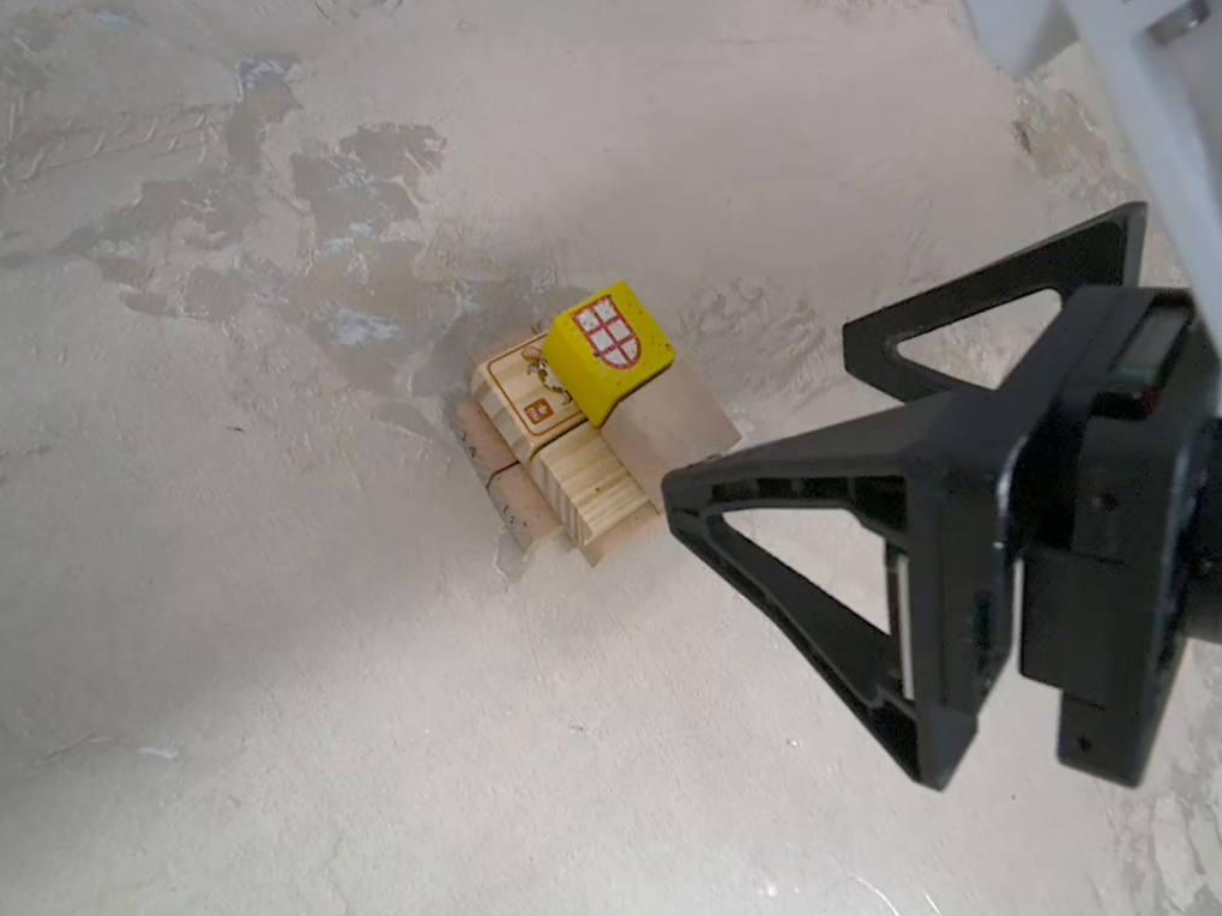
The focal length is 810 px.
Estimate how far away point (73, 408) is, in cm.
23.9
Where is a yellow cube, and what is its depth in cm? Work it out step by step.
Pixel: (609, 347)
Edges: (563, 383), (651, 317)
Apparent size = sqrt((651 - 563)^2 + (383 - 317)^2) = 110 px
Actual size: about 3.3 cm
Depth = focal length * actual size / apparent size = 810 * 3.3 / 110 = 24.3 cm
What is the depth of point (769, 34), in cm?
41.2
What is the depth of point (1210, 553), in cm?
13.2
